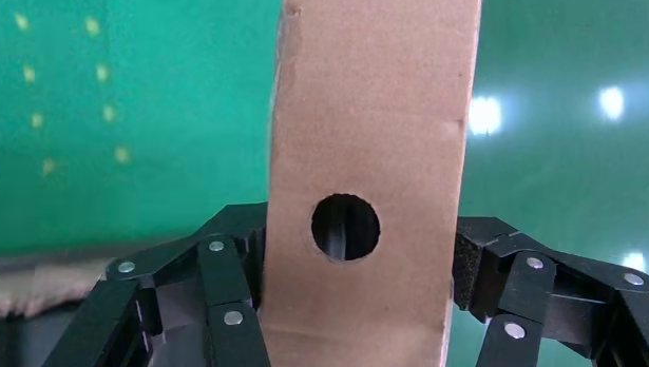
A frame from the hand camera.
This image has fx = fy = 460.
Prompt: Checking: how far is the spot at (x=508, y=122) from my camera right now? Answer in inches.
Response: 28.2 in from the camera.

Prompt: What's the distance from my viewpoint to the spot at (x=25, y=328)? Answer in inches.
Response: It's roughly 19.2 in from the lens.

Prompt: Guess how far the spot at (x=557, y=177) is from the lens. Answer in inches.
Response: 29.4 in or so.

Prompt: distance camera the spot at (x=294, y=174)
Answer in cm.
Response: Roughly 12.1 cm.

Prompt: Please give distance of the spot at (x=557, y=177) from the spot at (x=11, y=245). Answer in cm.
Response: Straight line: 76.2 cm.

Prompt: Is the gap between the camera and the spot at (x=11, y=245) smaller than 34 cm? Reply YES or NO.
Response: NO

